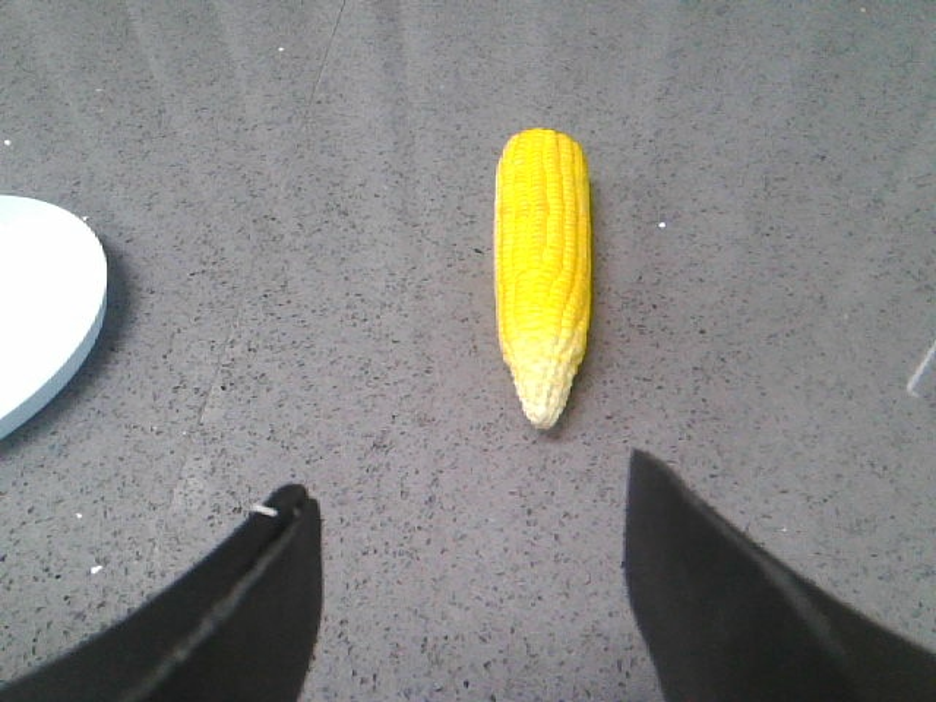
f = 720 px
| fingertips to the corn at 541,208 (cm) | 25.4 |
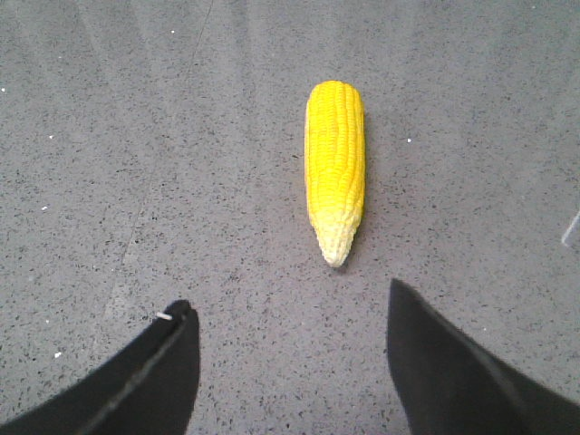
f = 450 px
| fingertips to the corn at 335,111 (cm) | 27.6 |
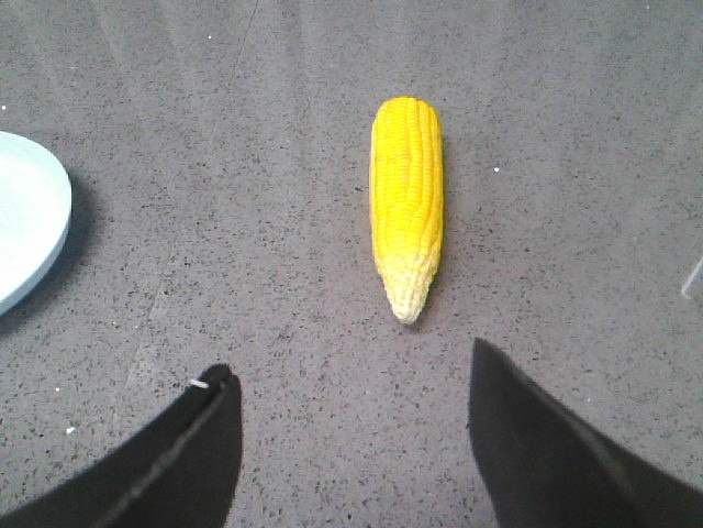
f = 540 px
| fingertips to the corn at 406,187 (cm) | 23.1 |
